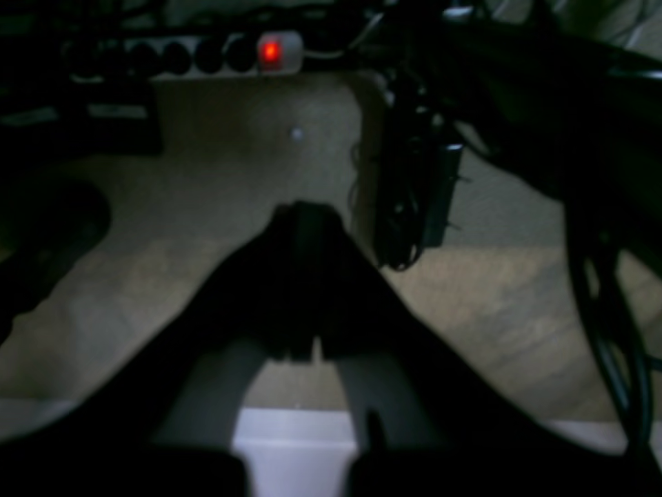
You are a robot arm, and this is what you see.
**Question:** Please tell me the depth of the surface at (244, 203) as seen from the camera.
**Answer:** It's about 74.0 centimeters away.

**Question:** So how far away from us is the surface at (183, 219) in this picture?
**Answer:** Somewhere near 75.3 centimeters.

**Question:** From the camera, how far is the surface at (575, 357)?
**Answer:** Around 102.3 centimeters.

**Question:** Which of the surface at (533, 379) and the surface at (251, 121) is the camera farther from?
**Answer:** The surface at (533, 379), it's more distant.

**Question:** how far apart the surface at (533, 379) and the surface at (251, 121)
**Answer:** They're about 99.5 centimeters apart.

